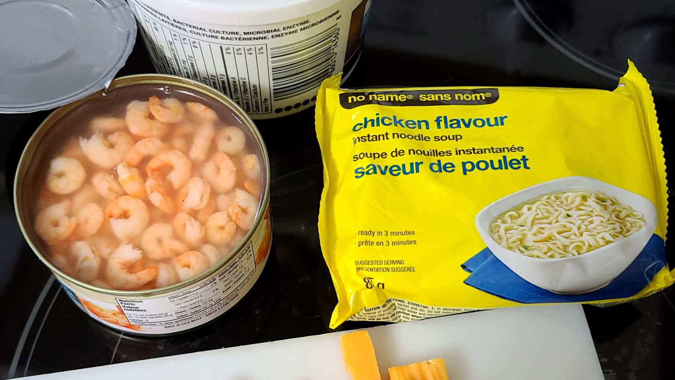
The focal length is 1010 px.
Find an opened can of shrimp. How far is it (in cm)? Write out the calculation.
Pixel: (148, 203)
Edge pixels: (59, 107), (239, 299)
Size in the image = √((239 - 59)² + (299 - 107)²) = 263 px
True size ≈ 8.8 cm
Depth = focal length · true size / size in the image = 1010 · 8.8 / 263 = 33.8 cm
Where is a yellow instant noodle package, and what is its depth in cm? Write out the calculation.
Pixel: (492, 198)
Edge pixels: (322, 201), (665, 192)
Size in the image = √((665 - 322)² + (201 - 192)²) = 343 px
True size ≈ 11.7 cm
Depth = focal length · true size / size in the image = 1010 · 11.7 / 343 = 34.5 cm
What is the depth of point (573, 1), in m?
0.418
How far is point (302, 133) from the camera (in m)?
0.391
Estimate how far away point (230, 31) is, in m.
0.321
